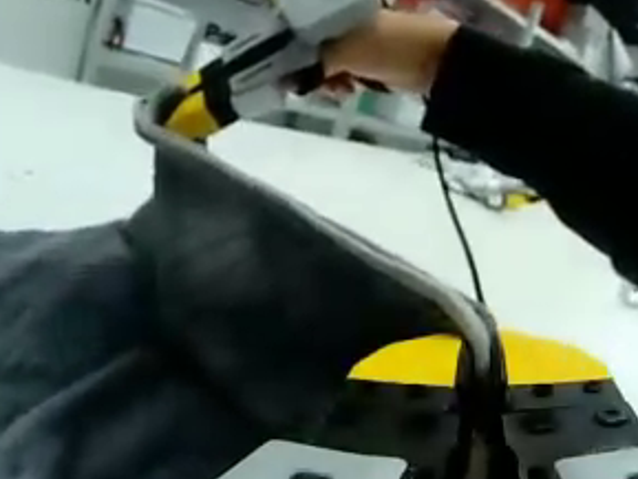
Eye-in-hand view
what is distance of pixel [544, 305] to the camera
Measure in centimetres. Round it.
About 56 centimetres
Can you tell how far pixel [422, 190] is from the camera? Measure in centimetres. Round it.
About 106 centimetres
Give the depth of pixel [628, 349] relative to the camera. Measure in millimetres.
About 471 millimetres
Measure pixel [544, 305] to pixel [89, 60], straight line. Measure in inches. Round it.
About 81 inches
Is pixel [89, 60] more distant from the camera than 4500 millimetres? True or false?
False
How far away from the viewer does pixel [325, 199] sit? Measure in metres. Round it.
About 0.78 metres
